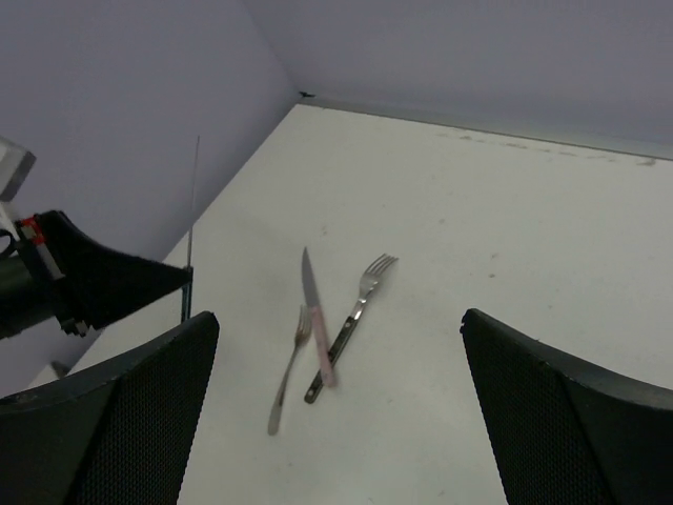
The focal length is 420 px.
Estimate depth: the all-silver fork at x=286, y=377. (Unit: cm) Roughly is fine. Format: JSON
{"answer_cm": 52}
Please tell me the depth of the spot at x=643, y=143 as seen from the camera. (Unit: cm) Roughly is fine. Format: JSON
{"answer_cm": 48}
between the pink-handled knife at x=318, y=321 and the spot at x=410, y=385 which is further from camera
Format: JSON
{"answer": "pink-handled knife at x=318, y=321"}
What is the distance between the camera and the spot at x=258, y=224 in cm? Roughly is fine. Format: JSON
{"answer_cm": 72}
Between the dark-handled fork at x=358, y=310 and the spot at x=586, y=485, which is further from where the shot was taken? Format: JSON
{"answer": "dark-handled fork at x=358, y=310"}
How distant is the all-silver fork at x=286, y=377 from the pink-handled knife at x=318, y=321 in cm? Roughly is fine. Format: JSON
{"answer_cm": 8}
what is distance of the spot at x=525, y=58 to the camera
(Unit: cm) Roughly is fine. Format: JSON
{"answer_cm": 51}
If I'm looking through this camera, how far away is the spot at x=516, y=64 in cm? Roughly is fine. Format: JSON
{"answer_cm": 52}
